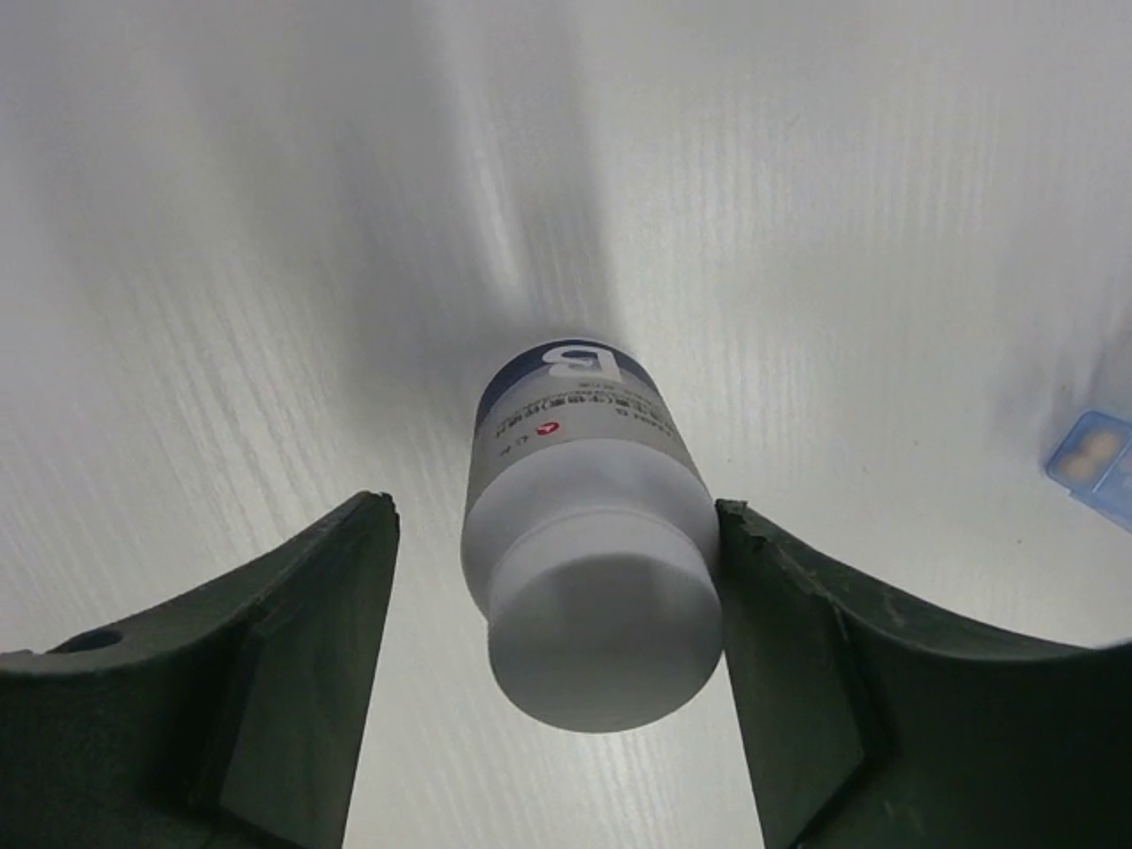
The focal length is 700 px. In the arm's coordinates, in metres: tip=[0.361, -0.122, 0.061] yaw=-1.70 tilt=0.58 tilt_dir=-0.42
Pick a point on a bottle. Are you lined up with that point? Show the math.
Bottle: pixel (591, 526)
Going straight down, the gripper lands at: (552, 513)
Error right in the picture: about -0.001 m
Error up in the picture: about 0.018 m
Picture right, in the arm's axes = (cos(yaw), sin(yaw)) = (cos(-1.70), sin(-1.70)) = (-0.129, -0.992)
Picture up, in the arm's axes = (-sin(yaw), cos(yaw)) = (0.992, -0.129)
Move = error right * picture right + error up * picture up = -0.001 * (-0.129, -0.992) + 0.018 * (0.992, -0.129) = (0.018, -0.001) m
New position = tip + move = (0.361, -0.122) + (0.018, -0.001) = (0.379, -0.123) m
Length of the move = sqrt(0.018^2 + (-0.001)^2) = 0.018 m
Lined up (within 0.02 m)? 0.018 < 0.02, so yes
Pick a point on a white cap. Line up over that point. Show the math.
White cap: pixel (604, 602)
Going straight down, the gripper lands at: (552, 513)
Error right in the picture: about 0.000 m
Error up in the picture: about 0.007 m (measured parallel to the ground, though from here the point appears below the landing spot)
Picture right, in the arm's axes = (cos(yaw), sin(yaw)) = (cos(-1.70), sin(-1.70)) = (-0.129, -0.992)
Picture up, in the arm's axes = (-sin(yaw), cos(yaw)) = (0.992, -0.129)
Move = error right * picture right + error up * picture up = 0.000 * (-0.129, -0.992) + 0.007 * (0.992, -0.129) = (0.007, -0.001) m
New position = tip + move = (0.361, -0.122) + (0.007, -0.001) = (0.368, -0.123) m
Length of the move = sqrt(0.007^2 + (-0.001)^2) = 0.007 m
Lined up already (within 0.02 m)? 0.007 < 0.02, so yes
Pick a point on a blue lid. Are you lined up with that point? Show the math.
Blue lid: pixel (1090, 464)
Going straight down, the gripper lands at: (552, 513)
Error right in the picture: about 0.181 m
Error up in the picture: about -0.015 m (measured parallel to the ground, though from here the point appears above the landing spot)
Picture right, in the arm's axes = (cos(yaw), sin(yaw)) = (cos(-1.70), sin(-1.70)) = (-0.129, -0.992)
Picture up, in the arm's axes = (-sin(yaw), cos(yaw)) = (0.992, -0.129)
Move = error right * picture right + error up * picture up = 0.181 * (-0.129, -0.992) + (-0.015) * (0.992, -0.129) = (-0.038, -0.178) m
New position = tip + move = (0.361, -0.122) + (-0.038, -0.178) = (0.323, -0.300) m
Length of the move = sqrt((-0.038)^2 + (-0.178)^2) = 0.182 m
Lined up (within 0.02 m)? 0.182 >= 0.02, so no
